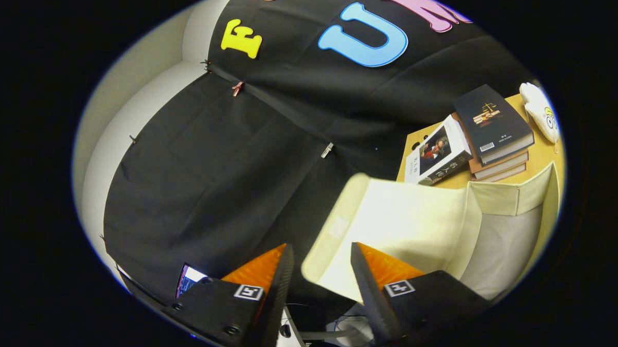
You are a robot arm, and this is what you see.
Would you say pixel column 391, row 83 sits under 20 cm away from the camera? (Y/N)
N
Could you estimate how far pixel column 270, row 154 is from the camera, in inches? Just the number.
35.2
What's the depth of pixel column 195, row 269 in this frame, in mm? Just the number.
501
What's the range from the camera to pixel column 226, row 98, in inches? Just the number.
37.0
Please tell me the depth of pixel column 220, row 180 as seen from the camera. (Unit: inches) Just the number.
30.6
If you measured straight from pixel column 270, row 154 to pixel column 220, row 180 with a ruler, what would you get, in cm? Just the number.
31.2
